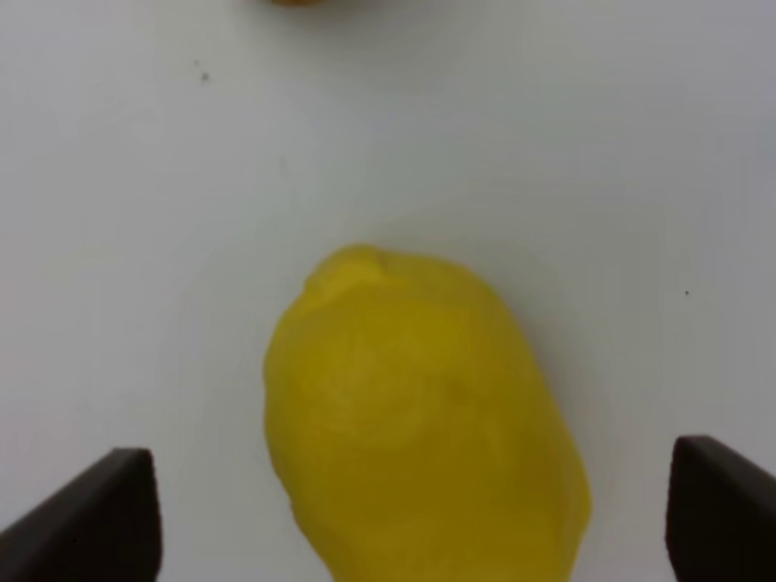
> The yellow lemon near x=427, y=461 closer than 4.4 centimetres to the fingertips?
Yes.
